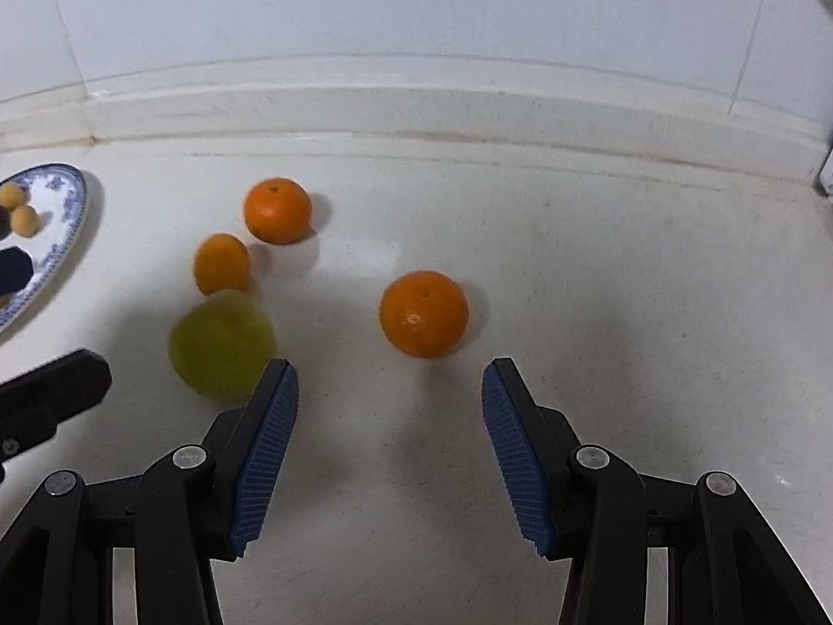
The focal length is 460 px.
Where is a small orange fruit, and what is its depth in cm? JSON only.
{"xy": [422, 306], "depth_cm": 19.5}
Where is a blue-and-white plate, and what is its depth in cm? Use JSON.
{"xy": [57, 195], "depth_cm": 31.5}
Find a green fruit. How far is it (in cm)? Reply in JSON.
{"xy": [223, 343], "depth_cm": 17.5}
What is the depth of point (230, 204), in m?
0.303
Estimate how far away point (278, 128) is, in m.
0.356
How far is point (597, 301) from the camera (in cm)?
23.2
